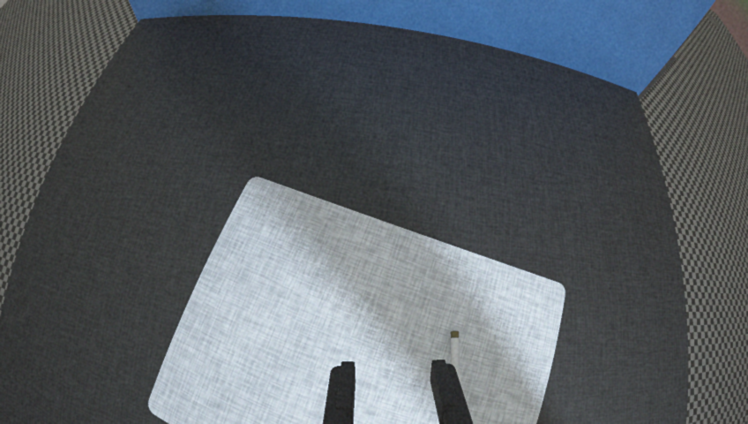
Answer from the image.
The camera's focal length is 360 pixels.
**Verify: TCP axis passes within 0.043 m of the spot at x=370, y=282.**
no

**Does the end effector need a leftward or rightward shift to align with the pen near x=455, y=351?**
right

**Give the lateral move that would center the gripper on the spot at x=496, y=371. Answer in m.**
right by 0.150 m

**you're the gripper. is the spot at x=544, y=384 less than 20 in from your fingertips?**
yes

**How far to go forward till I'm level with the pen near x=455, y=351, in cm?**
roughly 22.9 cm

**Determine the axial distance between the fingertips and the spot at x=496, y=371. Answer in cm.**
roughly 22.2 cm

